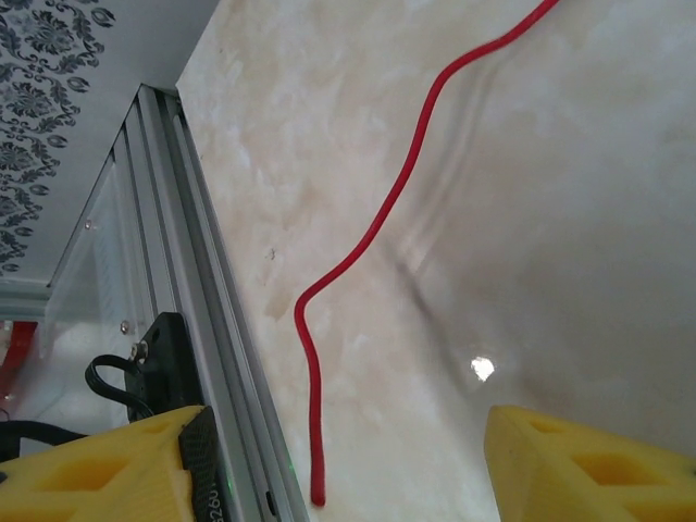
<question>How far off is the table at pixel x=544, y=163 from whoever took this picture?
A: 12.1 in
B: 7.3 in
C: 4.4 in</question>
<answer>C</answer>
<question>How far off is point x=54, y=226 from whoever took this picture?
A: 17.0 in
B: 35.7 in
C: 8.1 in</question>
<answer>A</answer>
<question>How far off is point x=25, y=35 from whoever took this picture?
A: 11.8 in
B: 25.8 in
C: 56.7 in</question>
<answer>A</answer>
<question>How far off is point x=198, y=364 from whoever took this picture?
A: 8.9 in
B: 5.2 in</question>
<answer>A</answer>
<question>How far off is point x=559, y=275 from whoever took this picture?
A: 2.9 in
B: 8.3 in
C: 5.9 in
D: 4.2 in</question>
<answer>D</answer>
